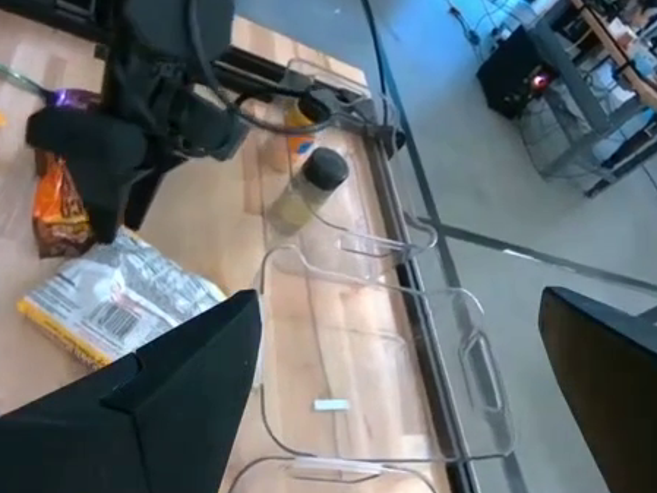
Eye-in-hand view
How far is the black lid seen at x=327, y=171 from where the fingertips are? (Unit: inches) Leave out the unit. 15.5
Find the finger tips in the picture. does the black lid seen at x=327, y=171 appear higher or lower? higher
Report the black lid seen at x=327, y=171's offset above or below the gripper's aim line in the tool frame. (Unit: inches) 2.3 down
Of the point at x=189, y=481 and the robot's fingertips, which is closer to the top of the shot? the robot's fingertips
